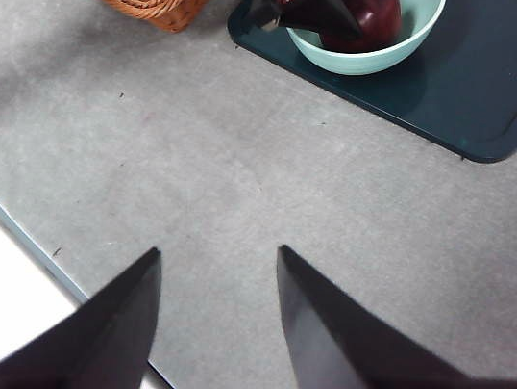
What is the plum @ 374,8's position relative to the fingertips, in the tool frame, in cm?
right by 11.4 centimetres, up by 5.8 centimetres, forward by 23.0 centimetres

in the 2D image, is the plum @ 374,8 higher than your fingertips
yes

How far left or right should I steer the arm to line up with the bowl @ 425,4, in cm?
right by 16.0 centimetres

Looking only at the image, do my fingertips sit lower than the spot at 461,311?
no

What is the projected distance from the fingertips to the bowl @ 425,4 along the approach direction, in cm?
25.0 centimetres

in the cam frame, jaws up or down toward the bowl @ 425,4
up

